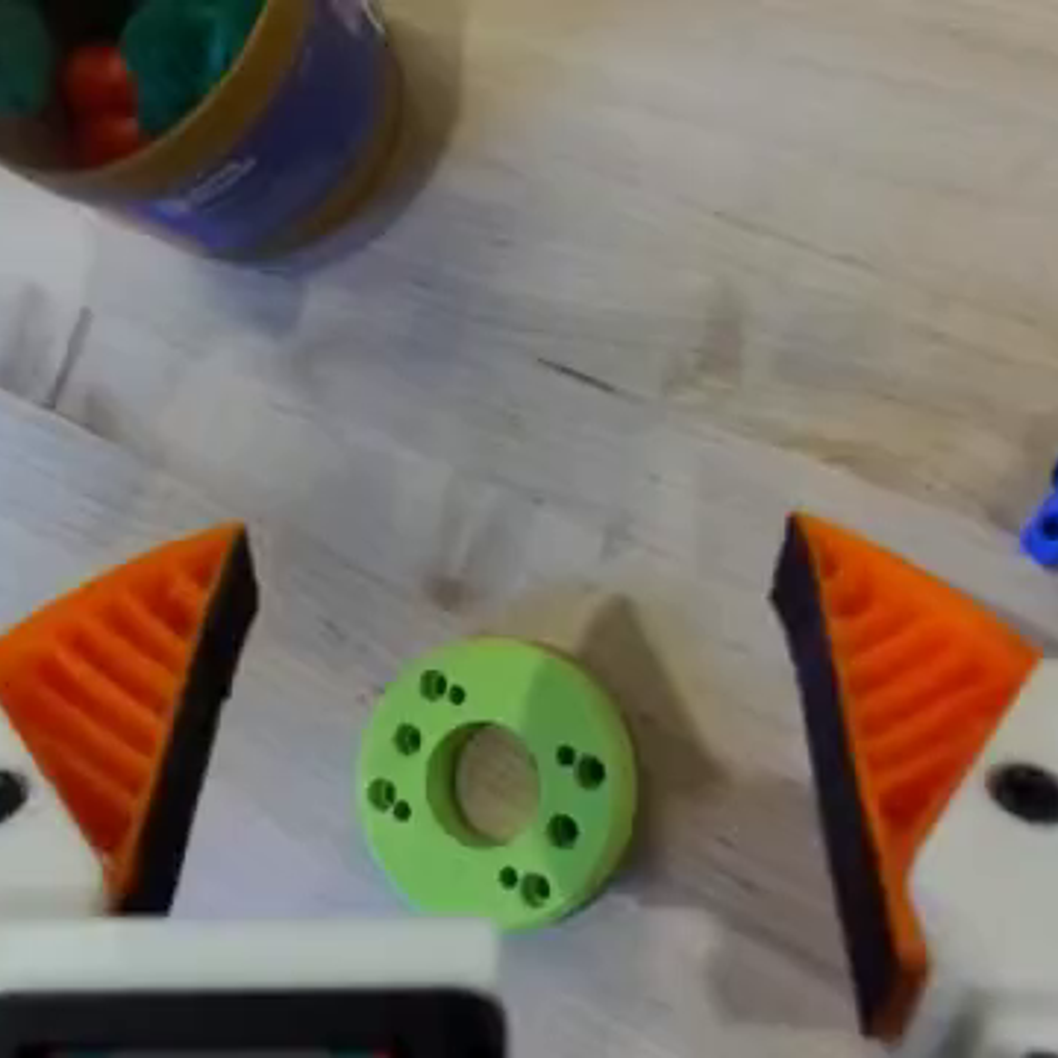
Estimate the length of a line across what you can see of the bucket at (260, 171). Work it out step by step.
Actual span ≈ 12.1 cm
Edges: (72, 197), (399, 83)
Apparent span = sqrt((399 - 72)^2 + (197 - 83)^2) = 346 px
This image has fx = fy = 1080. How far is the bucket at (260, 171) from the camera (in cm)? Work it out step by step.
Depth = focal length * actual span / apparent span = 1080 * 12.1 / 346 = 37.8 cm
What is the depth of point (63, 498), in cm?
44.0
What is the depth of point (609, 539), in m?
0.35
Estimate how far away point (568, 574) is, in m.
0.35
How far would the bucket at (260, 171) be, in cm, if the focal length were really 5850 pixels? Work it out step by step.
Depth = focal length * actual span / apparent span = 5850 * 12.1 / 346 = 204.6 cm
